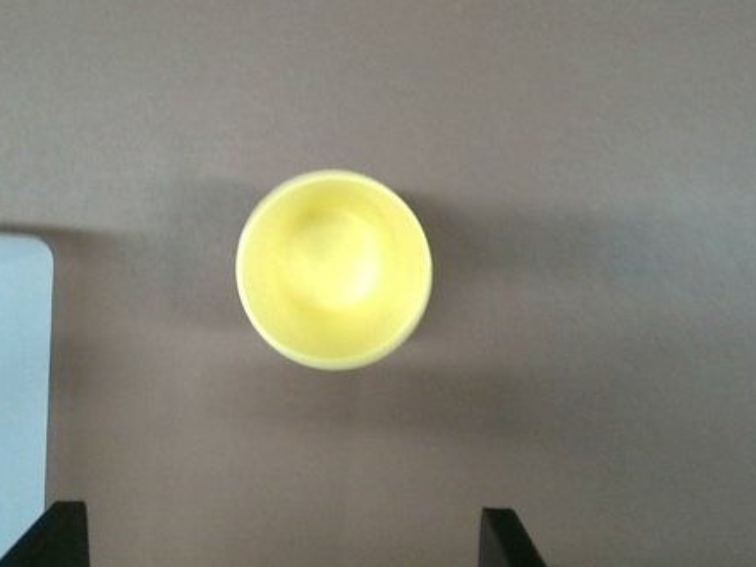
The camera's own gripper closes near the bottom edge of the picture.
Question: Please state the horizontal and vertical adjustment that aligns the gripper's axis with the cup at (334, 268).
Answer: Right 1.4 centimeters, then up 5.8 centimeters.

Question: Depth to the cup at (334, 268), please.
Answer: About 34.5 centimeters.

